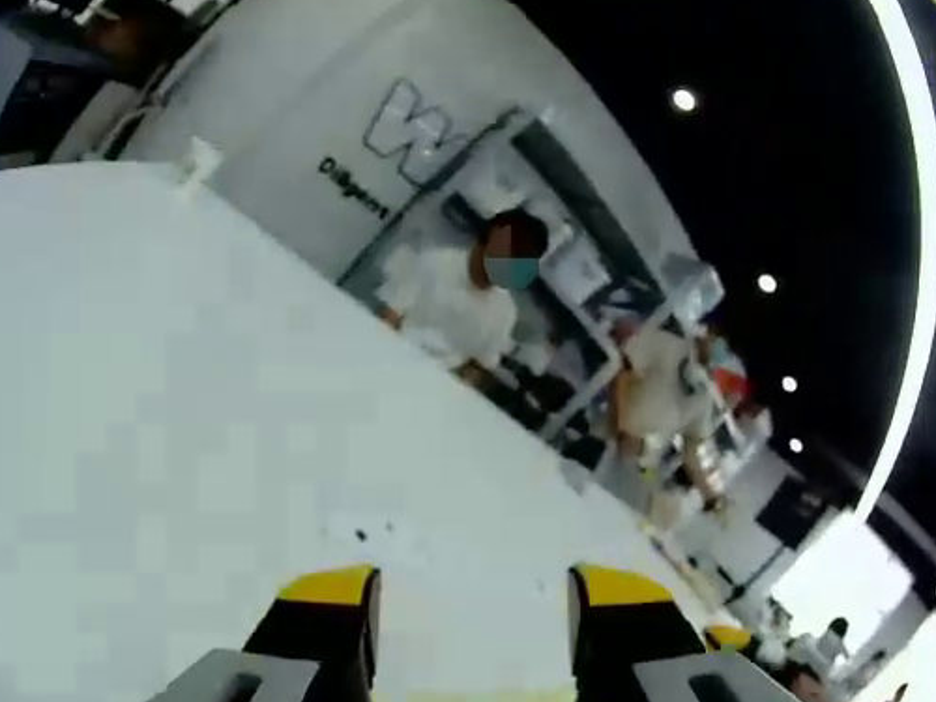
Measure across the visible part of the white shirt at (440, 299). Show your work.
Physical size ≈ 50.5 cm
Edges: (405, 264), (499, 358)
Size in pixels = sqrt((499 - 405)^2 + (358 - 264)^2) = 133 px
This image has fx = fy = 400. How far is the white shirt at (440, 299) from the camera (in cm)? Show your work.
Depth = focal length * physical size / size in pixels = 400 * 50.5 / 133 = 151.9 cm
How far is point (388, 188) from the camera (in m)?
2.071
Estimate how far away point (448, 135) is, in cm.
200.4
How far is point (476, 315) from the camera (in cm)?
141.2
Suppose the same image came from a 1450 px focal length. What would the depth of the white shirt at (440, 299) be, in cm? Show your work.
Depth = focal length * physical size / size in pixels = 1450 * 50.5 / 133 = 550.6 cm
